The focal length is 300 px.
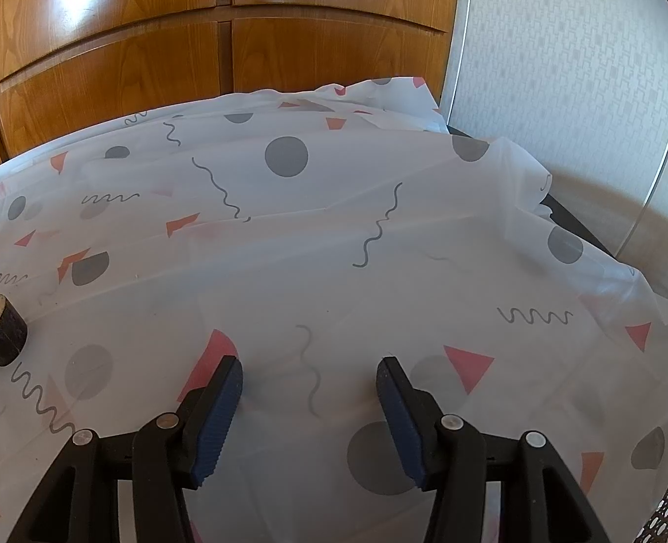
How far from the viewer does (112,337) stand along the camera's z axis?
0.117 meters

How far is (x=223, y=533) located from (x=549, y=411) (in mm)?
152

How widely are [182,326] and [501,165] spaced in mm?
231

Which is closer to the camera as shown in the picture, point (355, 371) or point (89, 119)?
point (355, 371)

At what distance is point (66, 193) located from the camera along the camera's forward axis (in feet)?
0.672

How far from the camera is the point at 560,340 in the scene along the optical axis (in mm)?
143

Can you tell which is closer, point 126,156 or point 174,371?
point 174,371

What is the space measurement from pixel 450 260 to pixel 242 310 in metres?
0.126

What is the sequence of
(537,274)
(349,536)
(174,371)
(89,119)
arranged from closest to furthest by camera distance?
(349,536) < (174,371) < (537,274) < (89,119)

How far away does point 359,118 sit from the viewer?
1.030ft

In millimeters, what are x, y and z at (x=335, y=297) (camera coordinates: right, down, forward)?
(1, 13, 151)

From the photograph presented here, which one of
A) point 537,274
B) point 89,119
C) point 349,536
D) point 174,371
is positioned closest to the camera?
point 349,536

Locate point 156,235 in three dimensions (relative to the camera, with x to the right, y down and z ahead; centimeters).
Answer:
(-11.6, -2.4, 17.3)

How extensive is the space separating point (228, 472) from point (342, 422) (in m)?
0.047

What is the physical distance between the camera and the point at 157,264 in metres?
0.154

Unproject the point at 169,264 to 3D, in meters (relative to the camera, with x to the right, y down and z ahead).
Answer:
(-0.093, -0.005, 0.155)

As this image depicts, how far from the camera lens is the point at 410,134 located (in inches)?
7.74

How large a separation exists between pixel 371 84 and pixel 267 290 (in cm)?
32.2

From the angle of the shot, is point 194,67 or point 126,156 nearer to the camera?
point 126,156

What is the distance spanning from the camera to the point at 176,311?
13.4 cm

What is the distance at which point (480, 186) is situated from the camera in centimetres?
20.0

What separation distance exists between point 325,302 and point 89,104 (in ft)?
1.408

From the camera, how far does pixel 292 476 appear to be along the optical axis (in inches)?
3.47
